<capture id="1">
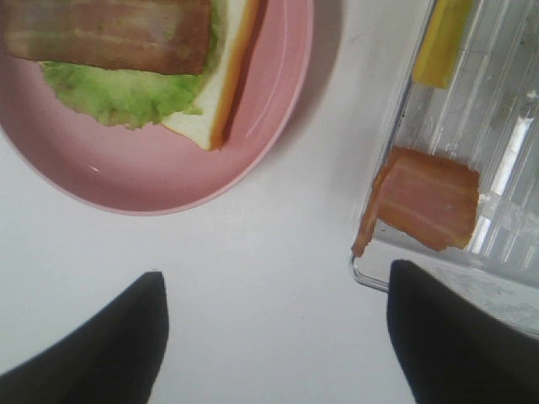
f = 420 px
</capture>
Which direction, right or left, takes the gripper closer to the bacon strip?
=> right
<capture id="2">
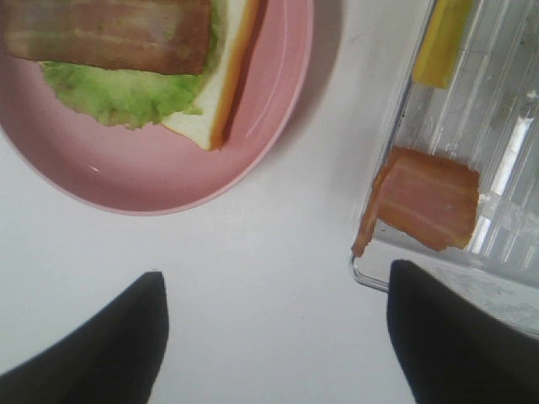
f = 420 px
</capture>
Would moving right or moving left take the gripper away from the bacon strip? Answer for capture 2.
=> left
